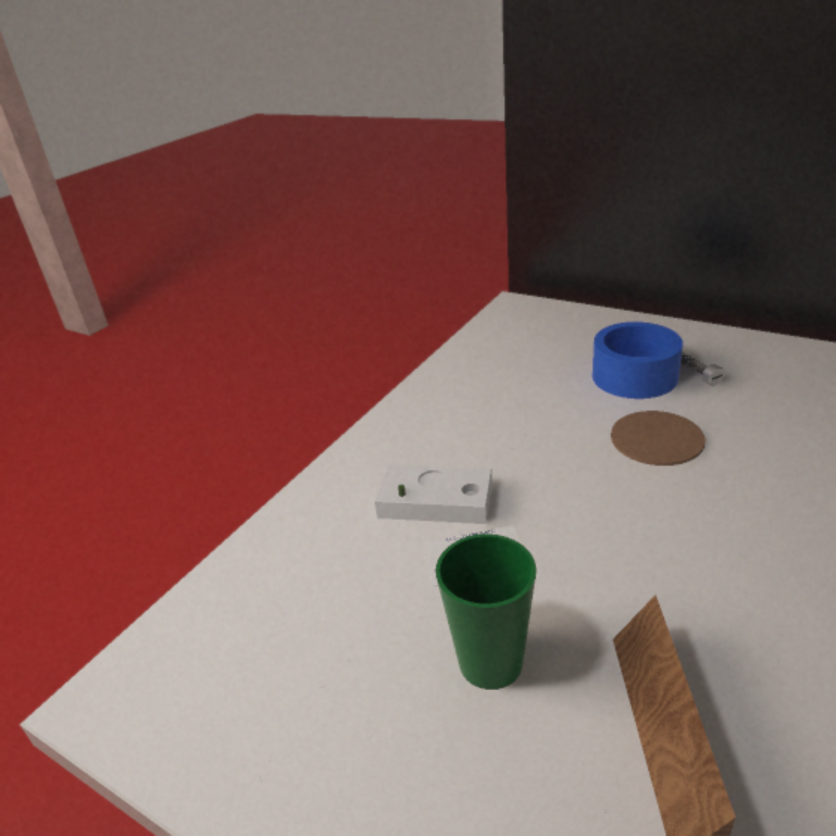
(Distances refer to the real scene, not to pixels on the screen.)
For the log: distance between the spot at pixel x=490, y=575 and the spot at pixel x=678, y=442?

31.0cm

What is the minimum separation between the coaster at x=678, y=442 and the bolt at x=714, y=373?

7.4cm

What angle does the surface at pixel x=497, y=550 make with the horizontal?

84 deg

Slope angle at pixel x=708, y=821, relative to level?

59 deg

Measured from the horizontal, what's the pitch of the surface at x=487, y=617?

84 deg

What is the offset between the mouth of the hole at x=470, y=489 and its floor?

0.9cm

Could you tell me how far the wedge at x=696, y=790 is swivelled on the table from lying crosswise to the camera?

90 deg

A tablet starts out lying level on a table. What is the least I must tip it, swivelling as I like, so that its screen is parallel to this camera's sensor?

57 deg

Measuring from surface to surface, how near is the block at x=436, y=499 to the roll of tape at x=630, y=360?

21.0cm

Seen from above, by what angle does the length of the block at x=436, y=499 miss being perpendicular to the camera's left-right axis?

76 deg

